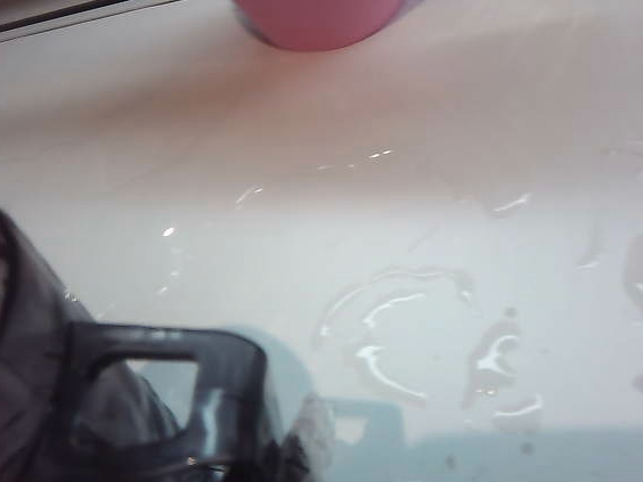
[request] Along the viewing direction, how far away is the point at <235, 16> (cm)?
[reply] The depth is 31.7cm.
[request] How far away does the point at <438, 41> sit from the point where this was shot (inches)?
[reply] Its depth is about 9.1in.
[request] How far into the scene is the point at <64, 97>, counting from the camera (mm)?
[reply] 339mm or so.
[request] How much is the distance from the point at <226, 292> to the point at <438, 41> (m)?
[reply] ~0.144m
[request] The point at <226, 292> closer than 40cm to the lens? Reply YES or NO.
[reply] YES.
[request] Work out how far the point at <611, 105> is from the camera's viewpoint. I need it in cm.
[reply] Depth: 17.7cm.
